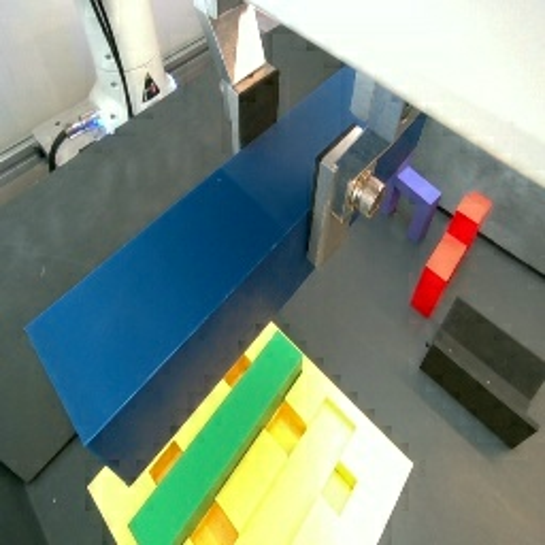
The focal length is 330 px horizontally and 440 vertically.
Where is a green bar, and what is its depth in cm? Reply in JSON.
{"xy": [213, 458], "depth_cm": 30.9}
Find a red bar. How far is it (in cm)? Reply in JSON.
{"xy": [452, 245], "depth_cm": 45.0}
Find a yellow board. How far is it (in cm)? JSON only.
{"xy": [341, 480], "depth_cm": 34.7}
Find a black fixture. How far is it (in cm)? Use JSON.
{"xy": [486, 362], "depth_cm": 43.2}
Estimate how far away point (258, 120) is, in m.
0.152
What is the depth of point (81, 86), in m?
0.736
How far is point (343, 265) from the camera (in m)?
0.524
